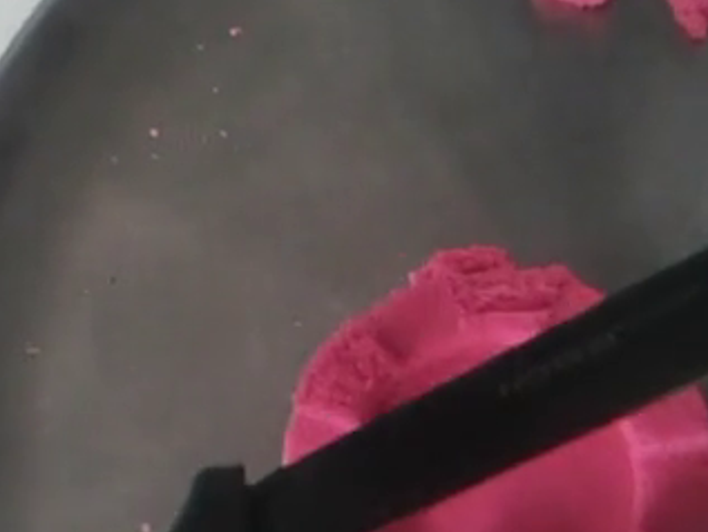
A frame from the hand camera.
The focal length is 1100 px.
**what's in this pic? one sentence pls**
A crumbly pink moulded lump on a dark grey surface with a curved rim, with a long black bar-shaped object across it.

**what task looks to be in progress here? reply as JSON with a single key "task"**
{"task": "working on a crumbly pink lump, possibly cutting or pressing it with a black bar-shaped object"}

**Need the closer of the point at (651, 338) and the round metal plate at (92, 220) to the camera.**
The point at (651, 338).

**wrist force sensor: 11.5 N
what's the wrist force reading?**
The wrist force sensor reads 11.5 N.

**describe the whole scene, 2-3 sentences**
A dark grey surface with a curved edge fills most of the view, with small pale crumbs scattered over it. A bright pink lump with smooth and crumbly patches sits towards the bottom right, partly hidden by a long black bar running diagonally. More pink bits show at the top right, and a pale sliver of background is visible in the top left corner.

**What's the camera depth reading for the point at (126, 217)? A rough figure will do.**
Around 21cm.

